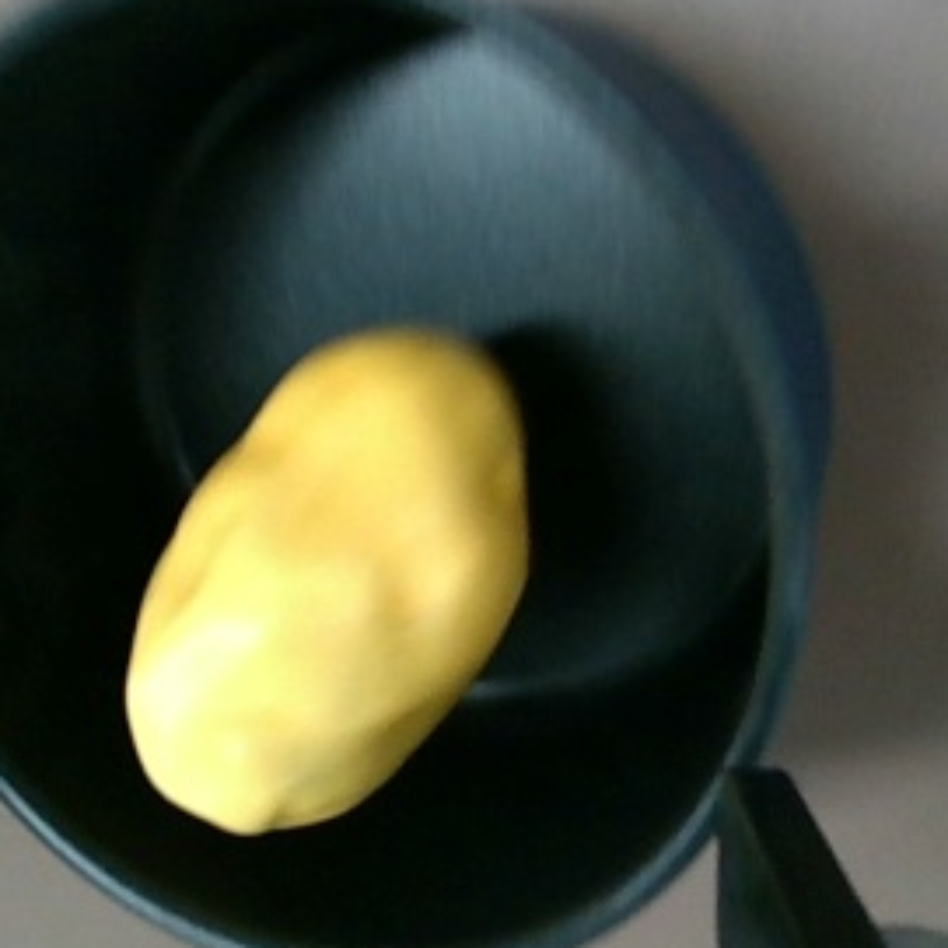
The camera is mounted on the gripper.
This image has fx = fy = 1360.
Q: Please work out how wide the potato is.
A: 5.6 cm
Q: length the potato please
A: 8.9 cm
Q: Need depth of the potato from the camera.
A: 21.2 cm
